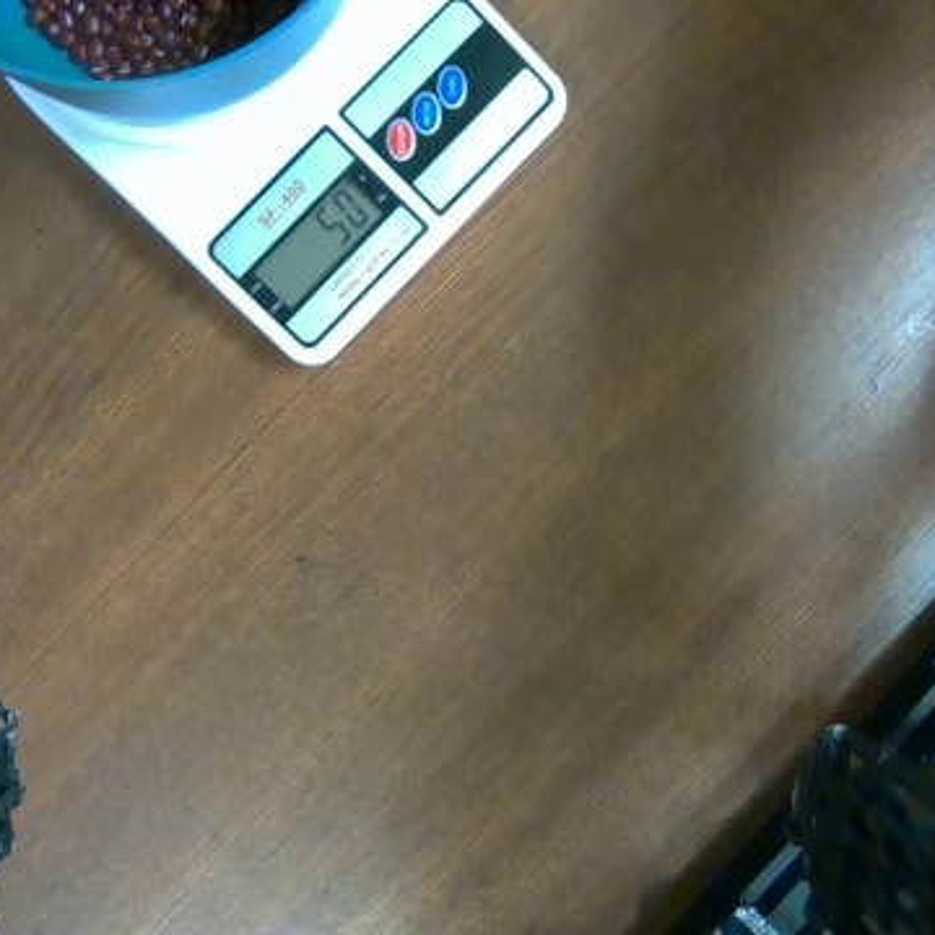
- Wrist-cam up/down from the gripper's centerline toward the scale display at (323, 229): up
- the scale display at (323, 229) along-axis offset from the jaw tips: 26.3 cm
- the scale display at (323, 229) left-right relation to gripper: left
